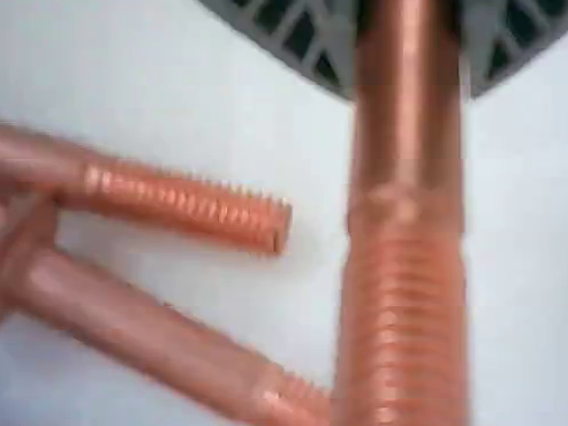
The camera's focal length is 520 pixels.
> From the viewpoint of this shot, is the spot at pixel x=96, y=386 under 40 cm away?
yes
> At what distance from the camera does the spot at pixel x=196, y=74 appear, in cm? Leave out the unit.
15.6
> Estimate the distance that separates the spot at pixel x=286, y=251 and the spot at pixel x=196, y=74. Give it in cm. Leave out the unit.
6.9
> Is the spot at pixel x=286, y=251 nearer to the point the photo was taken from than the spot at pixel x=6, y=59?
no
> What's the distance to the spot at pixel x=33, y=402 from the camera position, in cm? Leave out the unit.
21.7
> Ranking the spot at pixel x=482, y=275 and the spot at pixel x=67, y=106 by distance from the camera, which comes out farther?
spot at pixel x=482, y=275
